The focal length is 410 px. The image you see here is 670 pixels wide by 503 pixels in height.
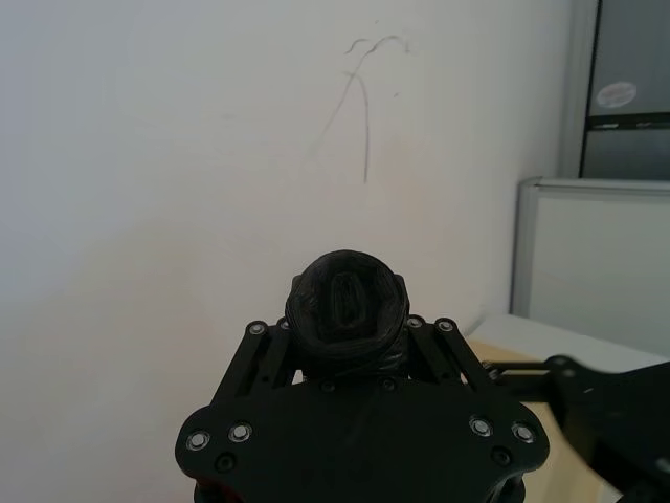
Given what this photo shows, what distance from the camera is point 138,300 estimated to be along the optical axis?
285 millimetres

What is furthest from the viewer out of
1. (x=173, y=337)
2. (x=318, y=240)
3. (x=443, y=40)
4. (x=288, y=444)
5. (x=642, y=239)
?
(x=642, y=239)

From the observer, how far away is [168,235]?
11.62 inches

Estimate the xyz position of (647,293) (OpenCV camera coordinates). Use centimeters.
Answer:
(54.4, 7.1, 70.7)

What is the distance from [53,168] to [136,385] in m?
0.15

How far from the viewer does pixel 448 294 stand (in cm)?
65.6

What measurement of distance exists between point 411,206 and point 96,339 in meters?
0.37

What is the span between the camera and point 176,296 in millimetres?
308

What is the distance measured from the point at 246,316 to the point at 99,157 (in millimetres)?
174

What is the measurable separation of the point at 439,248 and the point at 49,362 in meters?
0.48

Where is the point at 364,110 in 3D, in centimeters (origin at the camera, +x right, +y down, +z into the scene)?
(3.1, -14.2, 41.2)

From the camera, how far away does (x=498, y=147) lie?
2.194ft

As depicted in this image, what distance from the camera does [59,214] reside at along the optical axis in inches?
9.47

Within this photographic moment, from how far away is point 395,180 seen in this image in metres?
0.48

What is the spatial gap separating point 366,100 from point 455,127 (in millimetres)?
192

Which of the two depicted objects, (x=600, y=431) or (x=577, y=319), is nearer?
(x=600, y=431)

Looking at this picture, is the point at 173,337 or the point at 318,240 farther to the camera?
the point at 318,240

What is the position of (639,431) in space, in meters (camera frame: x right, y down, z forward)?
(0.143, 0.084, 0.191)

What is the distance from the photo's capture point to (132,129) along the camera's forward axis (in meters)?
0.26

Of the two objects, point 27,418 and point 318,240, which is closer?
point 27,418

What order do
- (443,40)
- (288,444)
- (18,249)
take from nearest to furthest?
1. (288,444)
2. (18,249)
3. (443,40)

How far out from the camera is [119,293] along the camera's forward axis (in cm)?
27.5

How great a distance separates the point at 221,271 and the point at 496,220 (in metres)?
0.56
